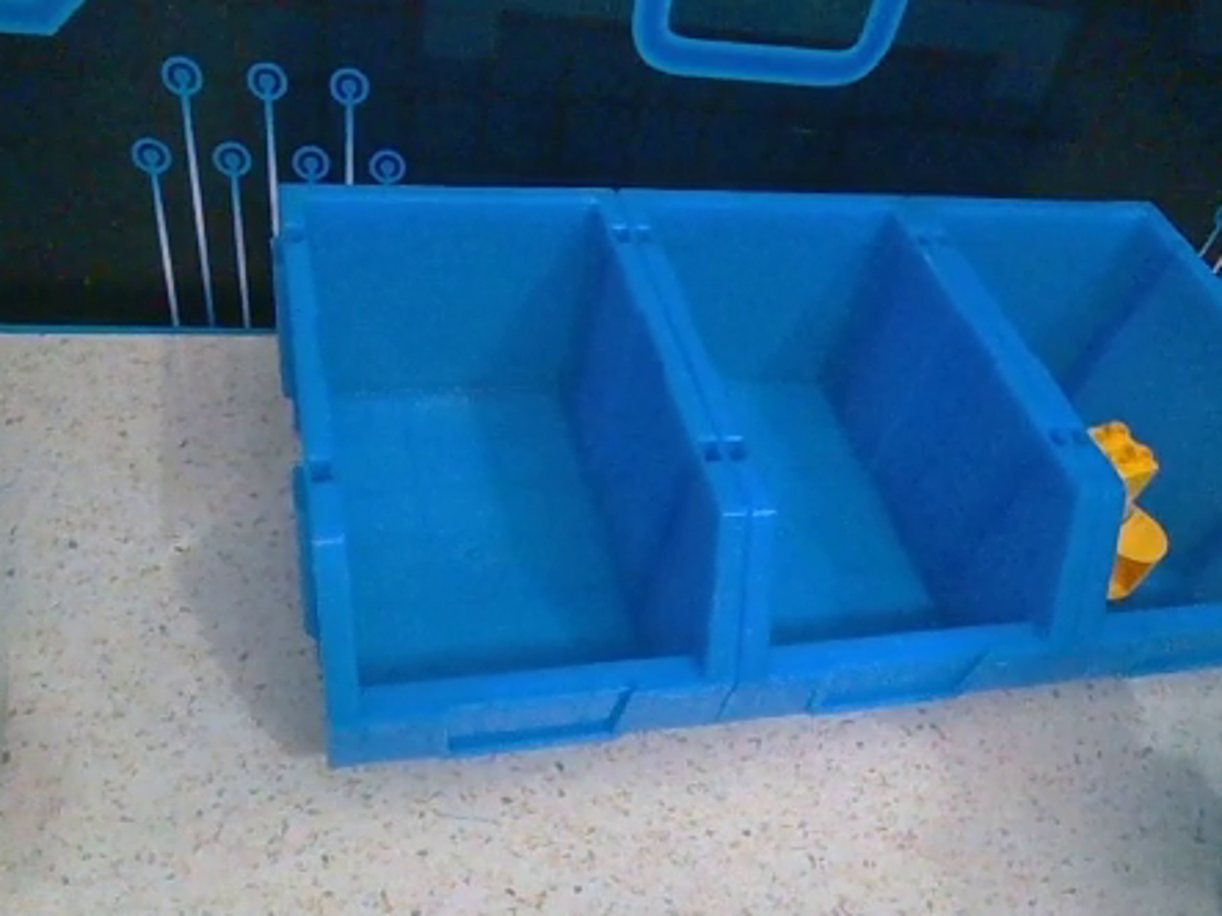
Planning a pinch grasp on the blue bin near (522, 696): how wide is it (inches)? 5.8 inches.
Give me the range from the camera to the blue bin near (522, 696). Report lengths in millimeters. 379 millimeters.
